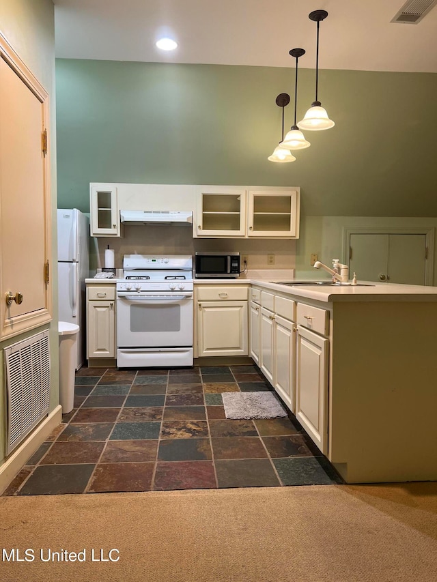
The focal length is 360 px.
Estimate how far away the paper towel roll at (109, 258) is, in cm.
388.9
